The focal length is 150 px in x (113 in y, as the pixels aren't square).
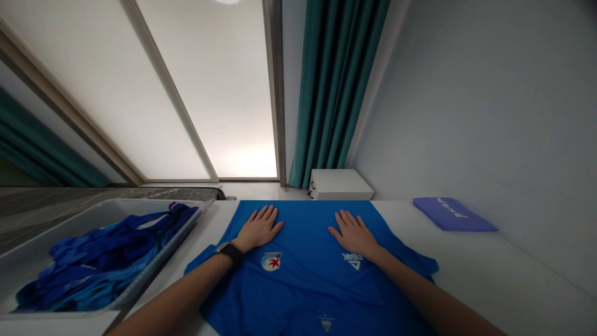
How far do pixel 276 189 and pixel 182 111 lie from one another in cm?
134.0

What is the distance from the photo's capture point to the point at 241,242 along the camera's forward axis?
0.350 metres

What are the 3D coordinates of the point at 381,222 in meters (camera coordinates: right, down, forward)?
(0.266, 0.224, 0.470)

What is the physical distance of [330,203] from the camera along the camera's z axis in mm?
562

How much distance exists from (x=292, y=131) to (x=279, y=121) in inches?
5.83

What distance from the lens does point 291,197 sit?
5.484 ft

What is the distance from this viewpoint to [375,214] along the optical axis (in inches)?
19.89

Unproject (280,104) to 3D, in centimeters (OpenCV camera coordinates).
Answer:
(-13.5, -66.8, 111.8)

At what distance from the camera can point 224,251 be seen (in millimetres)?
313

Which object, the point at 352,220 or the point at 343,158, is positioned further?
the point at 343,158

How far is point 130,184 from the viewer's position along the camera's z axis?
1.954 m

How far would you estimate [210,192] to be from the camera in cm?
88.5

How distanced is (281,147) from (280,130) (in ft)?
0.765

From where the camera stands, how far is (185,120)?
1275mm

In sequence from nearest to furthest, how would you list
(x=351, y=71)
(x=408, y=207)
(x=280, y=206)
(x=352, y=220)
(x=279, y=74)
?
(x=352, y=220), (x=280, y=206), (x=408, y=207), (x=351, y=71), (x=279, y=74)

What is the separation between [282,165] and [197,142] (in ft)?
2.922

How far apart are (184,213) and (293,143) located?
1.025 m

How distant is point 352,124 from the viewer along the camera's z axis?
111.0cm

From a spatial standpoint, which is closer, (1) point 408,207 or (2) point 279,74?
(1) point 408,207

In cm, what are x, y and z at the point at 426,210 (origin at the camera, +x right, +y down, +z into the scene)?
(46.0, 19.4, 52.8)

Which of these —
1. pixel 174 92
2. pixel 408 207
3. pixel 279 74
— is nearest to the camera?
pixel 408 207

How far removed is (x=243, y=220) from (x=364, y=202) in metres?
0.443

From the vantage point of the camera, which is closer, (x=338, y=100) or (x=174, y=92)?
(x=338, y=100)
